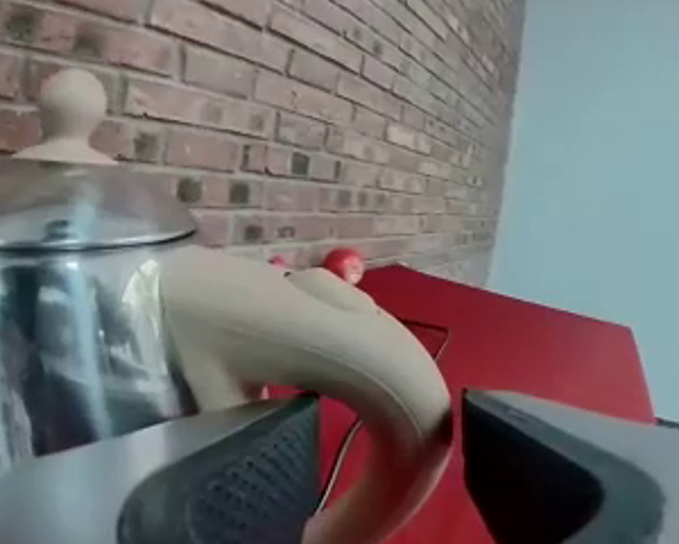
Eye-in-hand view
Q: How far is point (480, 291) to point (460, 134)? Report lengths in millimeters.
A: 586 mm
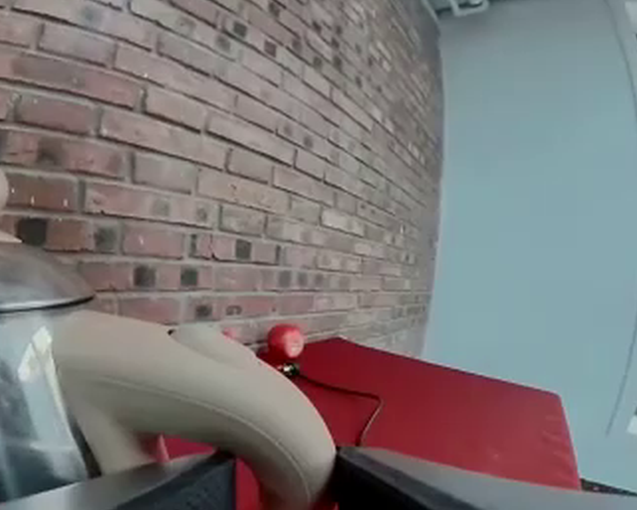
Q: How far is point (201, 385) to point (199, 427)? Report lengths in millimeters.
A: 11 mm
